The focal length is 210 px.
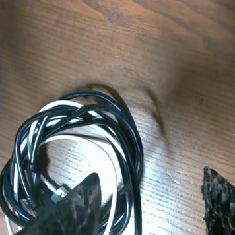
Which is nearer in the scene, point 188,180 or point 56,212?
point 56,212

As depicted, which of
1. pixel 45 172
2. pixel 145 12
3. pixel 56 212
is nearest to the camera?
pixel 56 212

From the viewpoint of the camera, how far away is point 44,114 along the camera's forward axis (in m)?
0.17

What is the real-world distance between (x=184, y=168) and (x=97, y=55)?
0.12 m

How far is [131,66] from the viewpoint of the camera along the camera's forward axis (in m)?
0.17

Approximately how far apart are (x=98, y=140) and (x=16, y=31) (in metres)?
0.12

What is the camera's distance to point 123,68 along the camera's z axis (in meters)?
0.17

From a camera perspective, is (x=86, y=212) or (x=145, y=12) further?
(x=145, y=12)

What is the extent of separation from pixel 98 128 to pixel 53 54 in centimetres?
7.4

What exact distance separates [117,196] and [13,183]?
0.08 metres

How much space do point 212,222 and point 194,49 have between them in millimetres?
129

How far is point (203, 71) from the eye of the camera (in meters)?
0.16

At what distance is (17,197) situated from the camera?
0.18 meters

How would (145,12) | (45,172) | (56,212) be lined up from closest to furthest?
(56,212), (145,12), (45,172)

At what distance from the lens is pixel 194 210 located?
170 millimetres

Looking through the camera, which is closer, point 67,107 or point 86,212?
point 86,212

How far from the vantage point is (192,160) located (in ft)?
0.55

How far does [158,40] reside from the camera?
16.8cm

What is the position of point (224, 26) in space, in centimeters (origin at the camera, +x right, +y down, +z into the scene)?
(8.4, -7.2, 15.6)

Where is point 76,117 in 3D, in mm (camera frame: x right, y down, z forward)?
(-31, 0, 172)

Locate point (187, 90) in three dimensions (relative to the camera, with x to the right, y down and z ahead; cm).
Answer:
(5.6, -2.1, 16.6)

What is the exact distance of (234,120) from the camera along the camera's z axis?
15.9cm

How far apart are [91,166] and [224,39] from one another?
0.492ft
